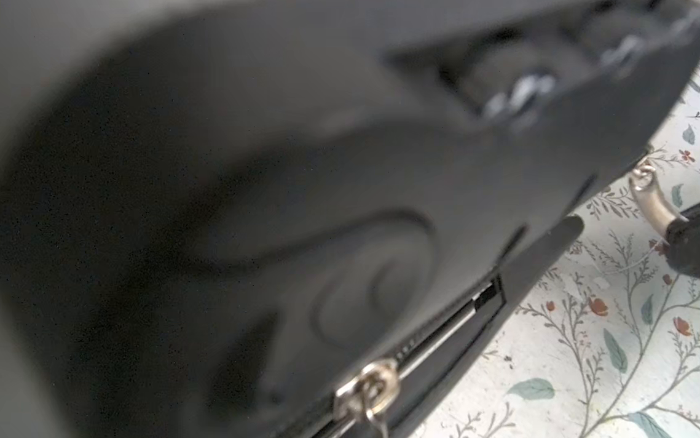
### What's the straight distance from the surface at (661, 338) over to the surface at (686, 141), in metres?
0.220 metres

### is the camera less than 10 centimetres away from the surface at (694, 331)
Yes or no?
No

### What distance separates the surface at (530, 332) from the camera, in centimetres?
21.1 centimetres

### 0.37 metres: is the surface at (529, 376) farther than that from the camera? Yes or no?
No

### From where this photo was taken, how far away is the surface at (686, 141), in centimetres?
35.4 centimetres

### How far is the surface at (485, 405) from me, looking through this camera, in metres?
0.184 metres

